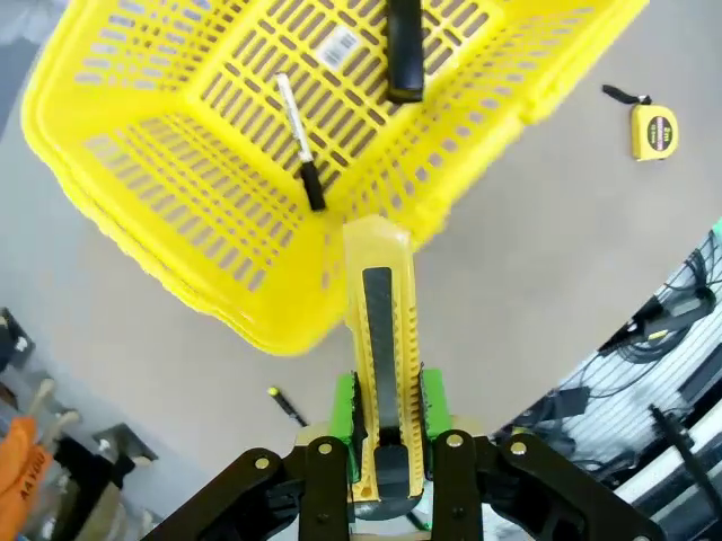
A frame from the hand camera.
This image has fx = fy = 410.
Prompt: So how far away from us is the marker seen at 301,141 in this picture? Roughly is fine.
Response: 36 cm.

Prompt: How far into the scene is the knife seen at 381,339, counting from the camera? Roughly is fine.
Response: 14 cm.

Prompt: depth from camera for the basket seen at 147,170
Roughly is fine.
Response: 26 cm.

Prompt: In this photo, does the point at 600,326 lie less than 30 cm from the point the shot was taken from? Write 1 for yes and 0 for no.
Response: 0

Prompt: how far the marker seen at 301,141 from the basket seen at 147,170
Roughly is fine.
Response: 15 cm.

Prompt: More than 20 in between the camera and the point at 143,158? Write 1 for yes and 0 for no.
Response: 0

